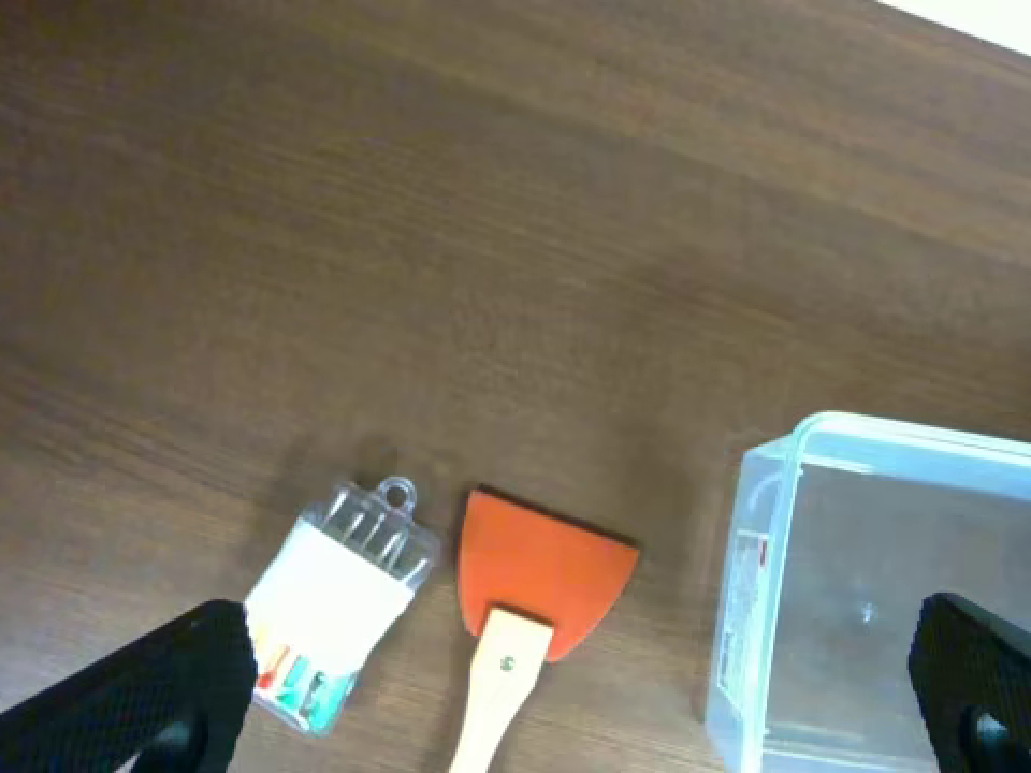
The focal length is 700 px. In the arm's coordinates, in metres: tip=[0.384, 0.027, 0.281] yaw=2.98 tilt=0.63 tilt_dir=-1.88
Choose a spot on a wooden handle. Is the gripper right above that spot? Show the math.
Wooden handle: at (507, 662)
Going straight down, the gripper lands at: (526, 537)
Gap right in the image ≈ -0.008 m
Gap up in the image ≈ -0.062 m
Image right, in the arm's axes = (cos(yaw), sin(yaw)) = (cos(2.98), sin(2.98)) = (-0.987, 0.161)
Image up, in the arm's axes = (-sin(yaw), cos(yaw)) = (-0.161, -0.987)
Move = gap right × image right + gap up × image up = -0.008 × (-0.987, 0.161) + (-0.062) × (-0.161, -0.987) = (0.018, 0.060) m
New position = tip + move = (0.384, 0.027) + (0.018, 0.060) = (0.402, 0.087) m
Length of the move = √(0.018² + 0.060²) = 0.063 m
Lined up (within 0.02 m)? 0.063 ≥ 0.02, so no
